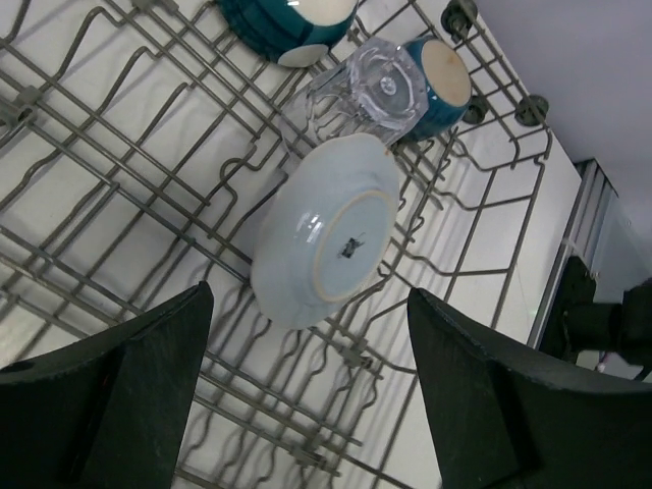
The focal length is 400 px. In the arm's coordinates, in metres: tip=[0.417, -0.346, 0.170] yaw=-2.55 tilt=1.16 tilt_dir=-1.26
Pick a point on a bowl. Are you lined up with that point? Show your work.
Bowl: pixel (324, 233)
Spot straight below the gripper: (198, 306)
Gap right in the picture ≈ 0.051 m
Gap up in the picture ≈ 0.043 m
Picture right, in the arm's axes = (cos(yaw), sin(yaw)) = (cos(-2.55), sin(-2.55)) = (-0.830, -0.558)
Picture up, in the arm's axes = (-sin(yaw), cos(yaw)) = (0.558, -0.830)
Move = gap right × picture right + gap up × picture up = 0.051 × (-0.830, -0.558) + 0.043 × (0.558, -0.830) = (-0.018, -0.064) m
Goal = tip + move = (0.417, -0.346) + (-0.018, -0.064) = (0.399, -0.410) m
Distance to move = √((-0.018)² + (-0.064)²) = 0.066 m
Lined up (within 0.02 m)? 0.066 ≥ 0.02, so no
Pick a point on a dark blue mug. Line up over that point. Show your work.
Dark blue mug: pixel (442, 66)
Spot straight below the gripper: (198, 306)
Gap right in the picture ≈ 0.169 m
Gap up in the picture ≈ 0.206 m
Picture right, in the arm's axes = (cos(yaw), sin(yaw)) = (cos(-2.55), sin(-2.55)) = (-0.830, -0.558)
Picture up, in the arm's axes = (-sin(yaw), cos(yaw)) = (0.558, -0.830)
Move = gap right × picture right + gap up × picture up = 0.169 × (-0.830, -0.558) + 0.206 × (0.558, -0.830) = (-0.025, -0.265) m
Goal = tip + move = (0.417, -0.346) + (-0.025, -0.265) = (0.392, -0.611) m
Distance to move = √((-0.025)² + (-0.265)²) = 0.266 m
Lined up to begin with (within 0.02 m)? 0.266 ≥ 0.02, so no
